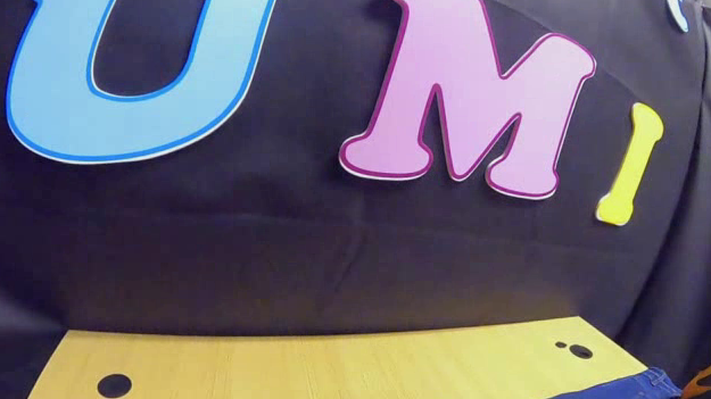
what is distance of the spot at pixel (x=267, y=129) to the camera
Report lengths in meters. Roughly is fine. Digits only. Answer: 0.38
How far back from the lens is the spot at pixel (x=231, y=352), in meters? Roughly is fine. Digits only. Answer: 0.45
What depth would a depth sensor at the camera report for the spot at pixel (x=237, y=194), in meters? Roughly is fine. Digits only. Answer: 0.40
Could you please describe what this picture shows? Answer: Large colourful letters hang on a dark cloth backdrop behind a light wood-grain table, with a bit of blue denim-like fabric at the lower right.
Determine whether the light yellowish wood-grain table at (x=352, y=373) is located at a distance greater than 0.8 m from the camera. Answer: No.
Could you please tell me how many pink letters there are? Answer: There is one pink letter.
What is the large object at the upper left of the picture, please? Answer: A light blue letter U
